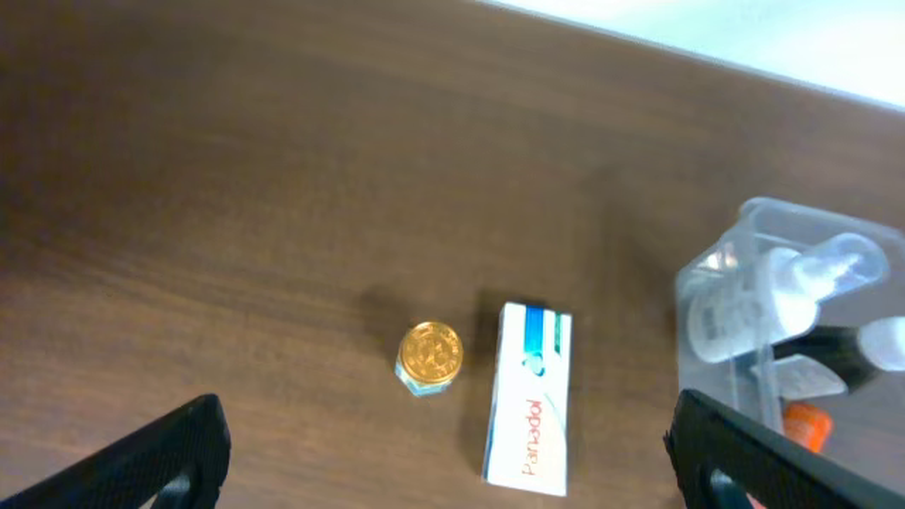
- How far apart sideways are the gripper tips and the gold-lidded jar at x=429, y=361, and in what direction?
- Left by 1.5 cm
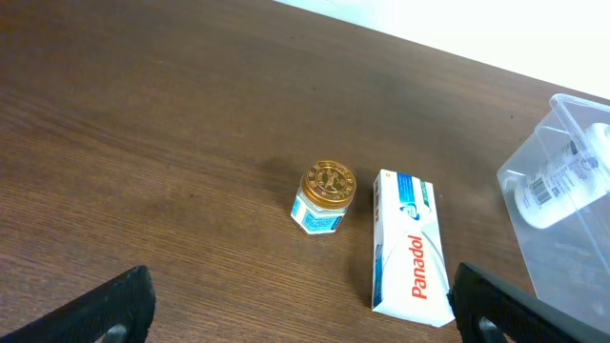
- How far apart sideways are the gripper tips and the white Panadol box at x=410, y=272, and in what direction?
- Right by 7.4 cm
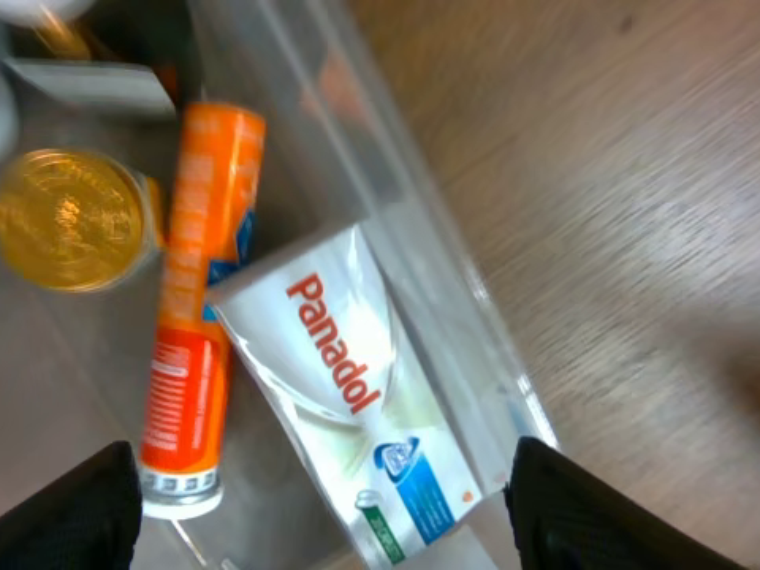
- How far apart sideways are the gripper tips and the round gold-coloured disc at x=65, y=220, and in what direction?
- Left by 7.2 cm
